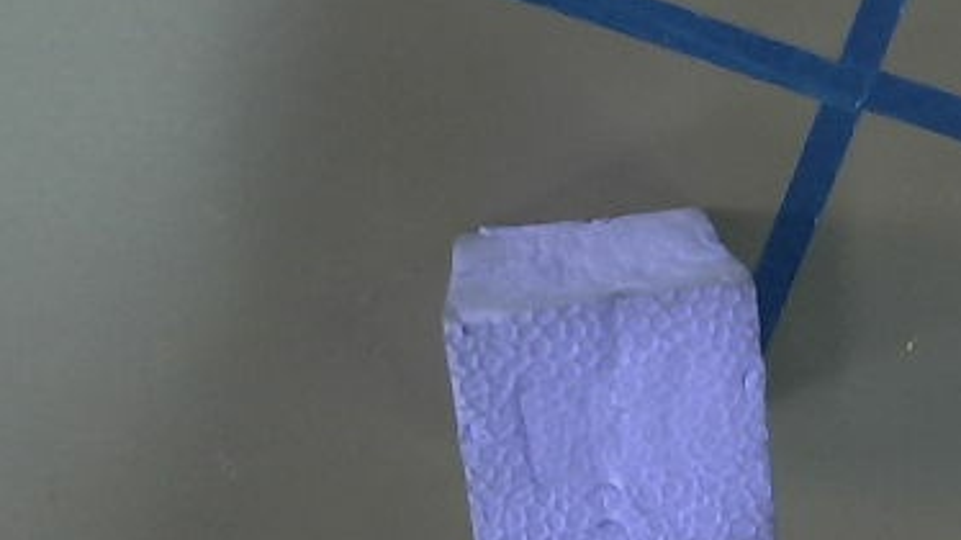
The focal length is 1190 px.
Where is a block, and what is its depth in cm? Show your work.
Pixel: (605, 353)
Endpoints: (459, 419), (763, 382)
Size in the image = √((763 − 459)² + (419 − 382)²) = 306 px
Physical size ≈ 5.7 cm
Distance from the camera = focal length × physical size / size in the image = 1190 × 5.7 / 306 = 22.2 cm
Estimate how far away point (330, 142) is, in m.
0.27
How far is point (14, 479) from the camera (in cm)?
28.8
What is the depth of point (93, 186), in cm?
27.1
